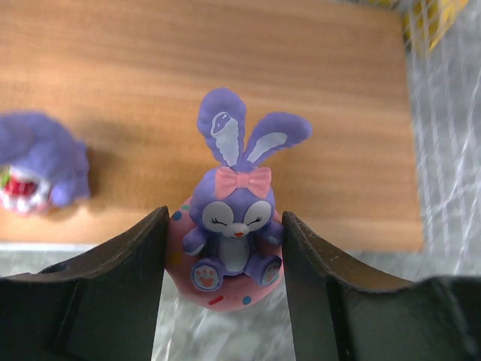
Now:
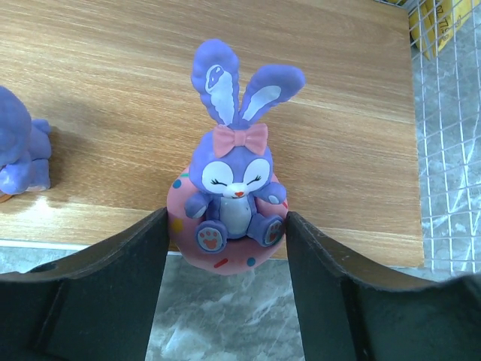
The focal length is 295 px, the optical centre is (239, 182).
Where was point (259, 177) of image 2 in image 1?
moved
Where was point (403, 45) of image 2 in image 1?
[396, 47]
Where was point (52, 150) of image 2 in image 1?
[89, 166]
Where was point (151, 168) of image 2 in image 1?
[174, 178]
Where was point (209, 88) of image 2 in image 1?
moved
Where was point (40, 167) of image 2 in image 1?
[82, 182]
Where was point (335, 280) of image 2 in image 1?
on the gripper
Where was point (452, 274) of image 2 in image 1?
[451, 256]
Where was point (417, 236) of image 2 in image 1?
[416, 223]
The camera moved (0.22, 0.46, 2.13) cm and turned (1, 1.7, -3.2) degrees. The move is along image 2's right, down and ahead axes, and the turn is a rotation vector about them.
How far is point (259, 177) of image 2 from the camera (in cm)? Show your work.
In image 1: it moved, so can't triangulate
Depth ≈ 12.2 cm
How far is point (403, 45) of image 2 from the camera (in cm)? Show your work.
In image 1: (396, 47)
Lens distortion: small
With the camera's turn undone = (396, 47) rotated by (-1, -1.7, 3.2) degrees = (391, 64)
Disparity in y = 64 - 45 = 19 px
Pixels from centre = 64 - 182 = -118 px
Depth = (focal length · move down - pixels from centre · move ahead) / disparity = (295 · 0.46 - (-118) · 2.13) / 19 = (135.7 - (-251.34)) / 19 = 387.04 / 19 = 20.4 cm
